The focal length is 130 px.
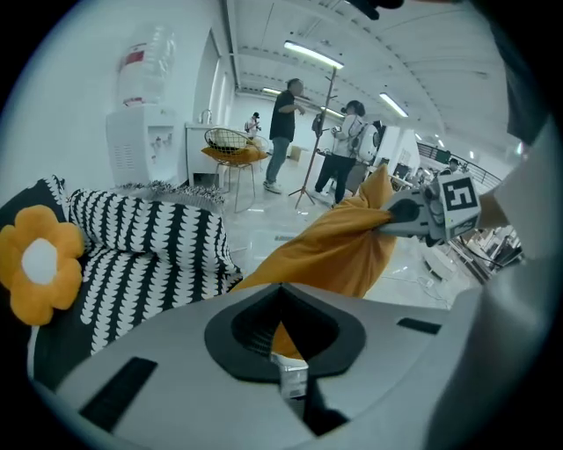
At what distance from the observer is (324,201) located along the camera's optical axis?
2160 millimetres

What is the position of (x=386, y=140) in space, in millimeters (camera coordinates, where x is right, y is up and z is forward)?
(3608, 2768, 3409)

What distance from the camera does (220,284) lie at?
13.18 inches

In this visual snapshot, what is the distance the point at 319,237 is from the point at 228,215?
124.6 cm

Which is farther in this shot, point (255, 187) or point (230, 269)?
point (255, 187)

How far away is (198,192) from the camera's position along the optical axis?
0.30 m

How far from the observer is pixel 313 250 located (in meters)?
0.21

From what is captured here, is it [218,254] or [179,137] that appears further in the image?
[179,137]

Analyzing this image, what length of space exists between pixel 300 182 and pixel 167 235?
2814mm

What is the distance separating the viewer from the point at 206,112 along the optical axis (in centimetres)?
152.2

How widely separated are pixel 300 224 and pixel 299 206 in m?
0.46

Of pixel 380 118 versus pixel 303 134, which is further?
pixel 303 134

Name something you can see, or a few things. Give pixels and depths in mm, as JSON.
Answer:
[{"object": "orange pillow", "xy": [333, 251], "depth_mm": 206}]

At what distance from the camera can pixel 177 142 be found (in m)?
1.10

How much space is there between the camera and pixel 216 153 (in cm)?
105.0

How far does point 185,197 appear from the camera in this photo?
28.4 cm

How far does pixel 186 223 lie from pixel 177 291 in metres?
0.16

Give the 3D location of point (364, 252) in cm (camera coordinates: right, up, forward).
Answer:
(15.4, -5.9, 21.8)
